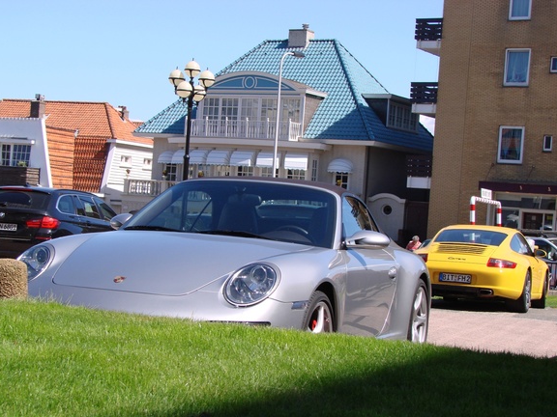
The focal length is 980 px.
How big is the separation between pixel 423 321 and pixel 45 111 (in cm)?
6062

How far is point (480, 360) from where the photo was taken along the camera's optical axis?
6240 mm

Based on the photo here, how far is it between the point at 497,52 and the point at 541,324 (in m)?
30.3

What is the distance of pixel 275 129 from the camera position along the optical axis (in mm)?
51719

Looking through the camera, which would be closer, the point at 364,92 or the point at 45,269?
the point at 45,269

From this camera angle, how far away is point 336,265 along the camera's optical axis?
7511mm

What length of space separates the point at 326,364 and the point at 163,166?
50973 millimetres

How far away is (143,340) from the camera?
5.69 metres

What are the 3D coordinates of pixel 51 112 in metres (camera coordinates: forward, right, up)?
(67.27, -15.65, 6.64)

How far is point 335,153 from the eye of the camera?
51.6 meters

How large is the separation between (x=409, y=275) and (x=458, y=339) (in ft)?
9.81

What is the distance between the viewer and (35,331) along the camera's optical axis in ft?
18.7

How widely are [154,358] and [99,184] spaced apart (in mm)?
58050

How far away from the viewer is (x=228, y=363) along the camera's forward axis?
5322mm

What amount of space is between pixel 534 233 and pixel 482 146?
6036mm

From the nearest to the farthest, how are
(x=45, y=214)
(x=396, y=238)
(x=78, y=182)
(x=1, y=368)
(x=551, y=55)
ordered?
(x=1, y=368)
(x=45, y=214)
(x=551, y=55)
(x=396, y=238)
(x=78, y=182)

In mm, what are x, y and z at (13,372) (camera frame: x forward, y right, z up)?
(4714, -1284, -793)

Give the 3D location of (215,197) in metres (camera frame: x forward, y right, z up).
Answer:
(8.32, -0.54, 0.09)

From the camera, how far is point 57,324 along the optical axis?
5.94 metres

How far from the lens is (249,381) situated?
500 centimetres

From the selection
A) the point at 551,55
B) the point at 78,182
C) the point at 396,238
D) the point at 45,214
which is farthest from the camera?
the point at 78,182

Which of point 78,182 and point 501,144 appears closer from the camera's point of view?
point 501,144

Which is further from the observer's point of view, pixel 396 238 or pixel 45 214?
pixel 396 238
